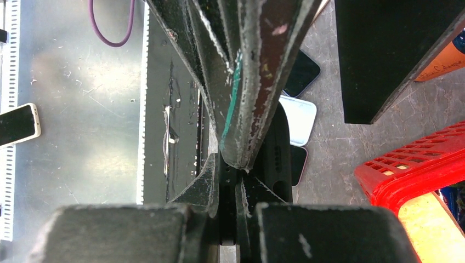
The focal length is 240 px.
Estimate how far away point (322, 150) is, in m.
0.400
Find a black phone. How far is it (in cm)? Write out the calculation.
Location: (305, 69)
Edges: (294, 97), (310, 58)
Span in the image = √((310 - 294)² + (97 - 58)²) = 42 px
Actual span ≈ 7.0 cm
Distance = focal length × actual span / span in the image = 240 × 7.0 / 42 = 40.0 cm
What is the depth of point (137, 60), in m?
0.483
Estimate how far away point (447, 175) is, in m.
0.153
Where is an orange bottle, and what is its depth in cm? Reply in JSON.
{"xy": [448, 62], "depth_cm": 27.5}
